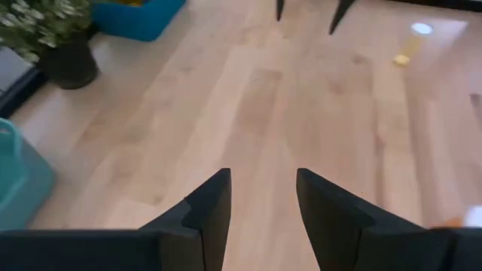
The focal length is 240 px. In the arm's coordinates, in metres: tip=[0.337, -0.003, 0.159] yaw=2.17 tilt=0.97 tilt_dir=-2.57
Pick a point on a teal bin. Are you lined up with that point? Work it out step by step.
Teal bin: pixel (27, 175)
Spot straight below the gripper: (248, 253)
Offset right in the picture ≈ -0.215 m
Offset up in the picture ≈ 0.059 m
Picture right, in the arm's axes = (cos(yaw), sin(yaw)) = (cos(2.17), sin(2.17)) = (-0.564, 0.826)
Picture up, in the arm's axes = (-sin(yaw), cos(yaw)) = (-0.826, -0.564)
Move = offset right × picture right + offset up × picture up = -0.215 × (-0.564, 0.826) + 0.059 × (-0.826, -0.564) = (0.073, -0.211) m
Target = tip + move = (0.337, -0.003) + (0.073, -0.211) = (0.410, -0.214) m
Length of the move = √(0.073² + (-0.211)²) = 0.223 m
Lined up (within 0.02 m)? 0.223 ≥ 0.02, so no
